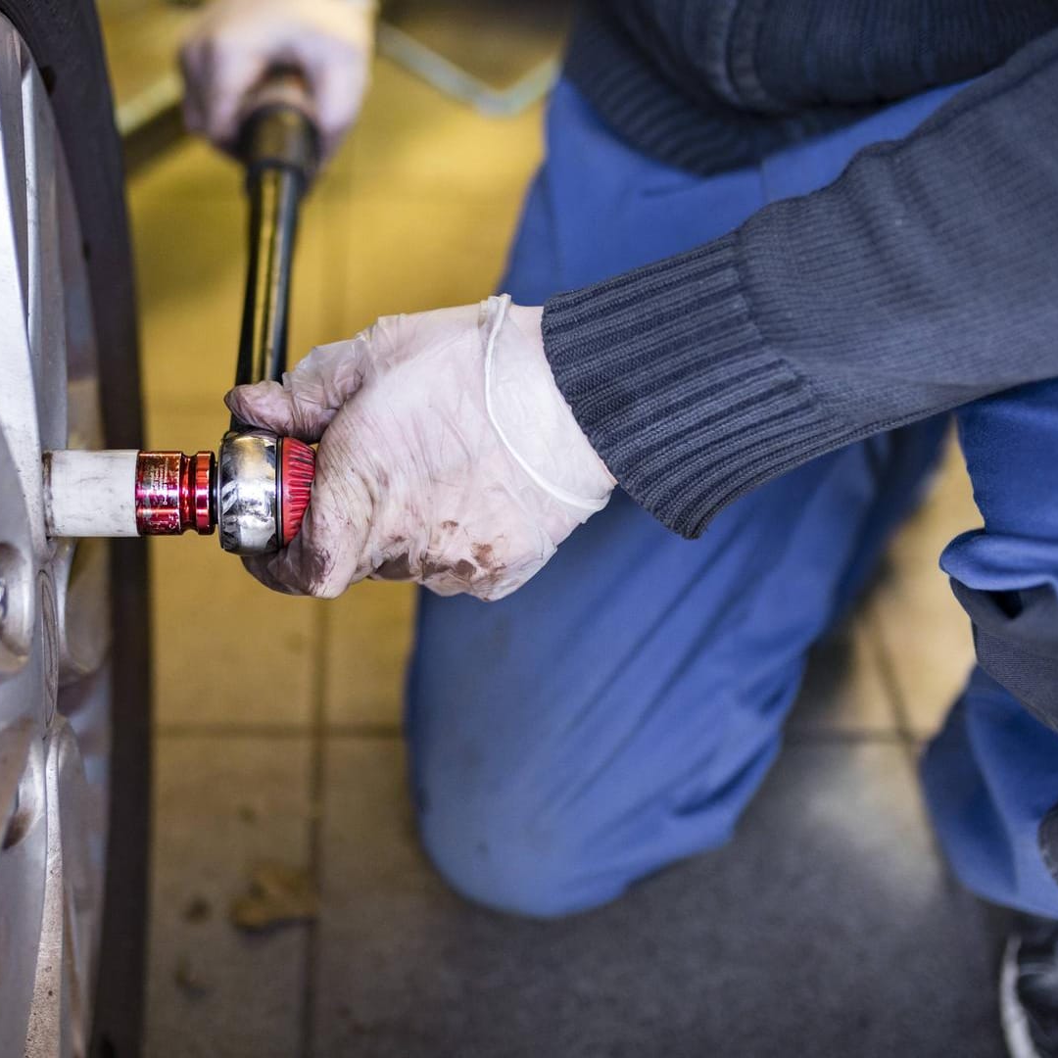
* **the ribbed sweater cuff at pixel (x=682, y=386) distance to camera:** 582 millimeters
* **the ribbed sweater cuff at pixel (x=682, y=386) measured width:** 92 millimeters
* **width of the white latex glove at pixel (x=432, y=456) in scene:** 103 millimeters
